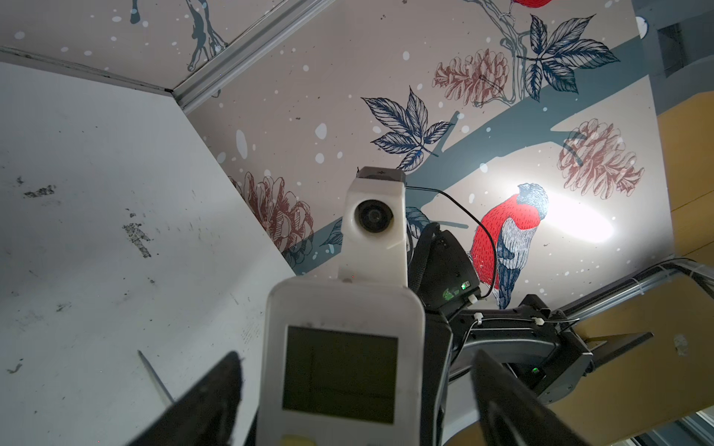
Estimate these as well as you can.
In camera coordinates, the spot at pixel x=307, y=103 has a depth of twenty-four inches.
The depth of the spot at pixel x=568, y=124 is twenty-four inches.
The spot at pixel x=462, y=100 lies at roughly twenty-three inches from the camera.
The range offset of the spot at pixel x=204, y=366 beyond the spot at pixel x=68, y=398 is four inches.
Relative to the camera, the spot at pixel x=209, y=324 sits at a depth of fourteen inches.
